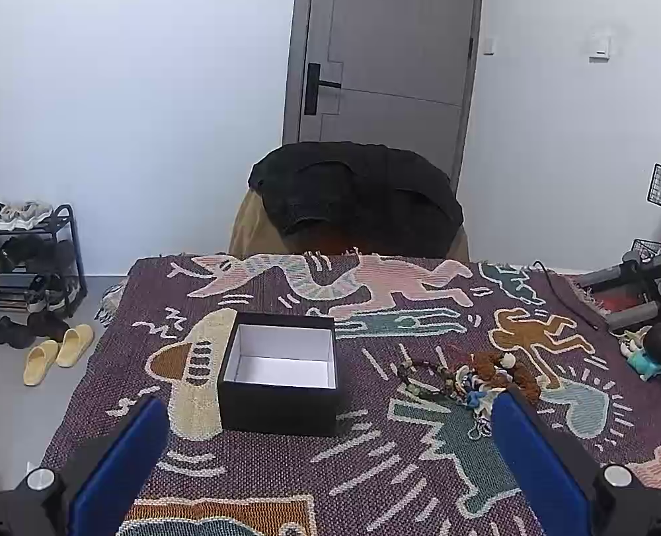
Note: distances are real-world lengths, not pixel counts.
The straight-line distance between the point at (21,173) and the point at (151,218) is 2.5 feet.
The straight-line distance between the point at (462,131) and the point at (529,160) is 1.8 feet.
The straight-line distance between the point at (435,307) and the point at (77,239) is 6.1 feet.
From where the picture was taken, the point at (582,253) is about 3.7 feet away.
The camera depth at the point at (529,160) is 4.6 feet.
